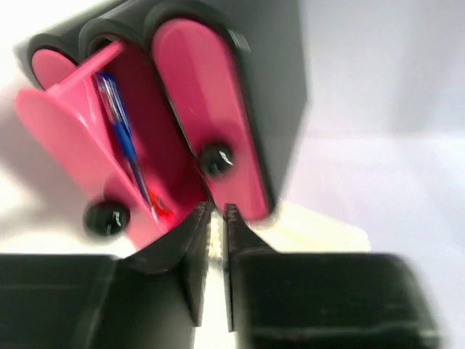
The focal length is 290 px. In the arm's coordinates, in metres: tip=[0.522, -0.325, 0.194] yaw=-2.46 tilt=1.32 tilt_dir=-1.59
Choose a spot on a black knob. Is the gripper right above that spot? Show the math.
Black knob: at (107, 217)
Spot straight below the gripper: (216, 209)
Error right in the picture ≈ 0.005 m (measured in the arm's xy plane; from this camera angle, the point appears left of the landing spot)
Error up in the picture ≈ -0.012 m
Picture right, in the arm's axes = (cos(yaw), sin(yaw)) = (cos(-2.46), sin(-2.46)) = (-0.777, -0.630)
Picture up, in the arm's axes = (-sin(yaw), cos(yaw)) = (0.630, -0.777)
Move = error right × picture right + error up × picture up = 0.005 × (-0.777, -0.630) + (-0.012) × (0.630, -0.777) = (-0.011, 0.006) m
Goal = tip + move = (0.522, -0.325) + (-0.011, 0.006) = (0.511, -0.319) m
Distance to move = √((-0.011)² + 0.006²) = 0.013 m
Lined up (within 0.02 m)? 0.013 < 0.02, so yes
